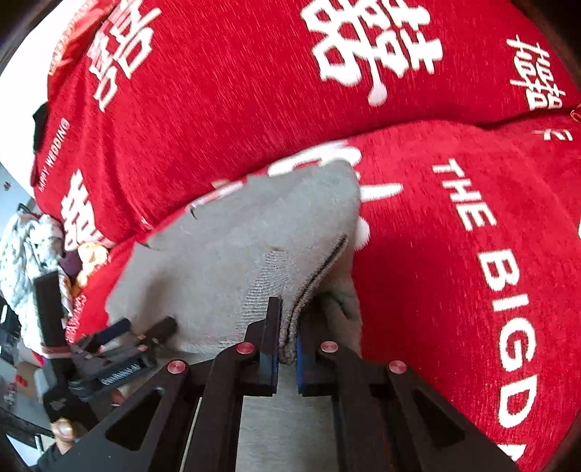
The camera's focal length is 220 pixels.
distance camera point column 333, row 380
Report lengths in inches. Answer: It's about 2.6 in away.
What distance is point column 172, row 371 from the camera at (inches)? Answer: Approximately 2.4 in.
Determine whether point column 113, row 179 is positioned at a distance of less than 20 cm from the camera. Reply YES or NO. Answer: NO.
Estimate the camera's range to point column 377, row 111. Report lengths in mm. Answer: Depth: 250 mm.
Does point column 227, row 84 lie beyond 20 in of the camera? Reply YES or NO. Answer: NO.
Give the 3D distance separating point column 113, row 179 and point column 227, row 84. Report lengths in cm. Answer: Looks like 35.4 cm.
